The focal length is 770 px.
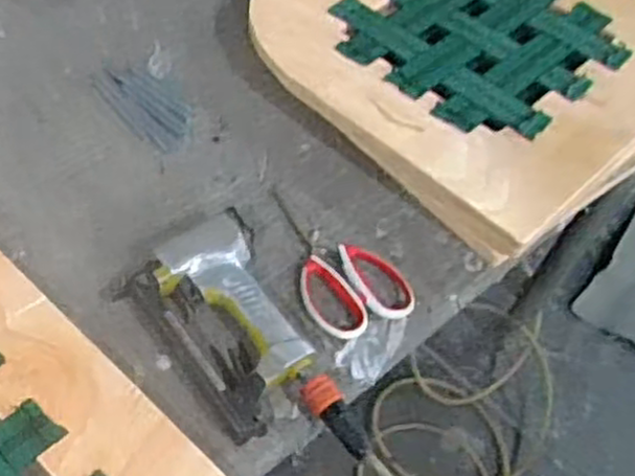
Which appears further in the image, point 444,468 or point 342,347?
point 444,468

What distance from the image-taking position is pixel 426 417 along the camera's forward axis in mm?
1245

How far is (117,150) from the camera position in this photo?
0.806 meters

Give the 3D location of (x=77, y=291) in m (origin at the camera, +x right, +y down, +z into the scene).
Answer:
(-0.222, 0.049, 0.695)

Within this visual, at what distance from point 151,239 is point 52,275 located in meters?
0.103

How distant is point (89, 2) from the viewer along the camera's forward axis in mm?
970

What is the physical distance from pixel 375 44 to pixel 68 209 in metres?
0.392

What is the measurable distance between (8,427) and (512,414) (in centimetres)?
90.4

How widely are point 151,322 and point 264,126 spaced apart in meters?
0.290

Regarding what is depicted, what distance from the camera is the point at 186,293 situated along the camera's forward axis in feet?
2.243

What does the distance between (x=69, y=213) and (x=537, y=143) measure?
18.71 inches

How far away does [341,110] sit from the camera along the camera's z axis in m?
0.833

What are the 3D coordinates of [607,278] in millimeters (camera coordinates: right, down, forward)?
(526, 80, 1534)

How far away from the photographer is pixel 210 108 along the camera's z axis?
874mm

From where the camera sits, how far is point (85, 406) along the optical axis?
602 millimetres

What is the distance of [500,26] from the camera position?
0.977 metres

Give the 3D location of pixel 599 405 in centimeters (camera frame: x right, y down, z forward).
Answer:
(44.0, 26.8, 129.7)

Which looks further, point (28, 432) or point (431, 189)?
point (431, 189)

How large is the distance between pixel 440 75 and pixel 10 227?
0.483m

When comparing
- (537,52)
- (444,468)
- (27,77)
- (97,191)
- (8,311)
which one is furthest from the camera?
(444,468)

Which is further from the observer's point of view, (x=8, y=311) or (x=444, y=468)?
(x=444, y=468)

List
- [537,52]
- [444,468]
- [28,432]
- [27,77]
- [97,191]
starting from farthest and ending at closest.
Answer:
[444,468] > [537,52] > [27,77] > [97,191] > [28,432]

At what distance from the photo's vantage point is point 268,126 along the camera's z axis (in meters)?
0.869
